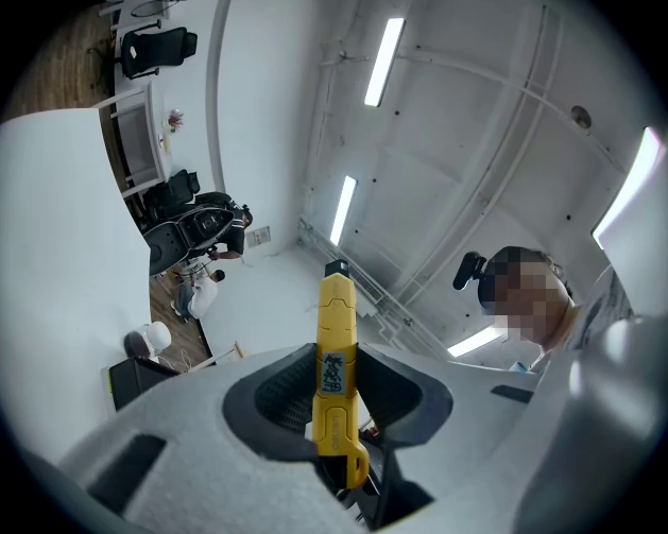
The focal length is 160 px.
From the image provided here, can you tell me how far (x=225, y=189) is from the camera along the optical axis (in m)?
2.212

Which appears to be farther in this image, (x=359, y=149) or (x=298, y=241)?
(x=298, y=241)

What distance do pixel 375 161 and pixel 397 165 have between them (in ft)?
1.233

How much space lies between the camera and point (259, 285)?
10.853 feet

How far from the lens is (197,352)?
5.885ft

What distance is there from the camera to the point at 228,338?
2.454 metres

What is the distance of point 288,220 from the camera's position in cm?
357.9

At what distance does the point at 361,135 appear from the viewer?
6.761ft

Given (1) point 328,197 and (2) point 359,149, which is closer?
(2) point 359,149

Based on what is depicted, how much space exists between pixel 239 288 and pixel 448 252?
3.886m

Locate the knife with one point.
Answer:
(335, 315)

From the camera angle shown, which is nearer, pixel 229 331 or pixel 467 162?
pixel 467 162

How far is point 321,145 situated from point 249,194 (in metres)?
1.551

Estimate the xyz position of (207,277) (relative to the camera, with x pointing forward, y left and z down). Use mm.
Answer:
(2167, 2007, 170)

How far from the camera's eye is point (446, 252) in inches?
79.21

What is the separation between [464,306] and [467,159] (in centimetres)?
206.3

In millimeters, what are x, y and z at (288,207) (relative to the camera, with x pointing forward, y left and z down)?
(3333, 1003, -1308)

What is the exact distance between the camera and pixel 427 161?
5.437 feet
